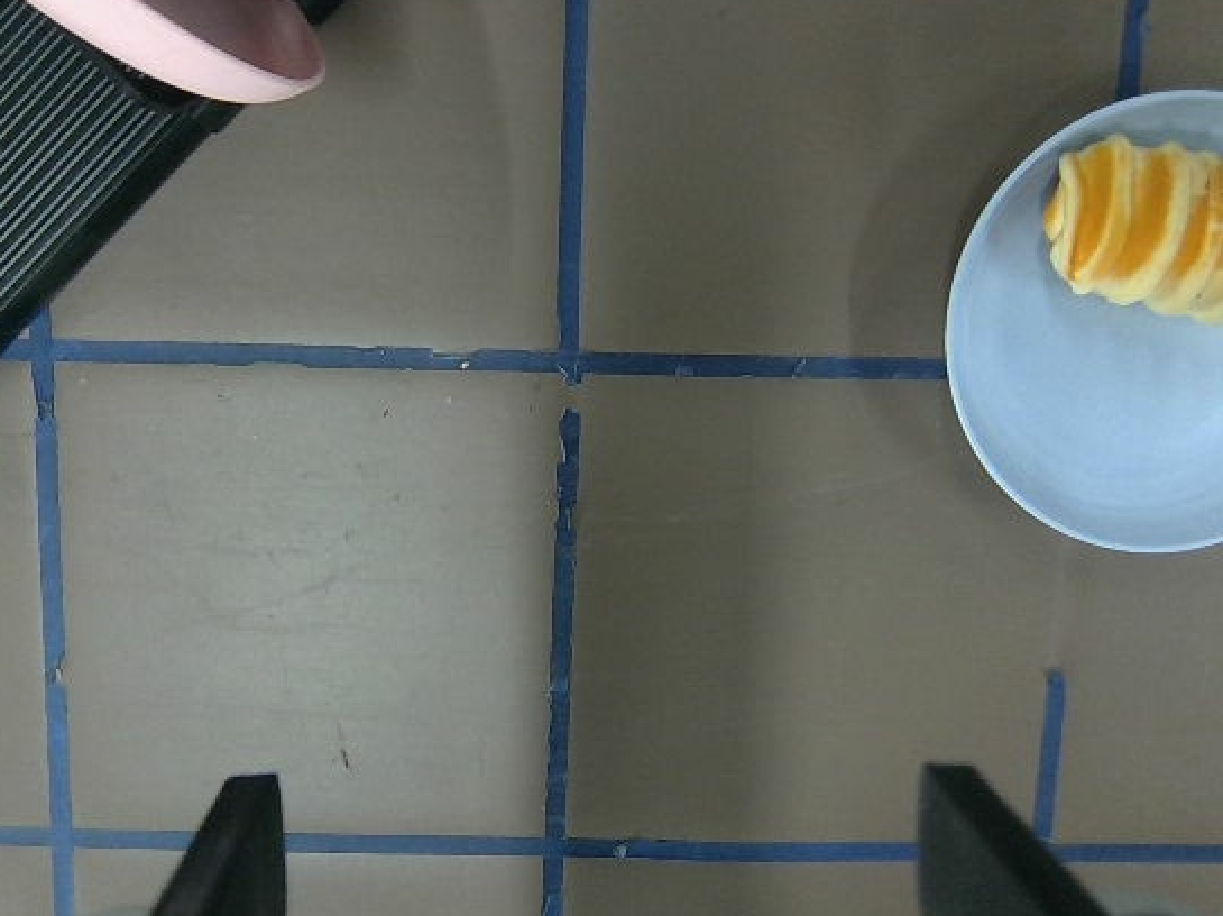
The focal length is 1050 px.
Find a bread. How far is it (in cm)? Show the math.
Position in the image: (1136, 214)
Endpoints: (1127, 304), (1152, 149)
Apparent size = √((1152 − 1127)² + (304 − 149)²) = 157 px
Actual size ≈ 6.6 cm
Depth = focal length × actual size ÷ apparent size = 1050 × 6.6 ÷ 157 = 44.1 cm
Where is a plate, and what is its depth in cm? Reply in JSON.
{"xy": [1084, 396], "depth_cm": 48.2}
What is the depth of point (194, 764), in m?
0.51
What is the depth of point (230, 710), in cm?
50.6
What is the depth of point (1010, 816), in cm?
12.6
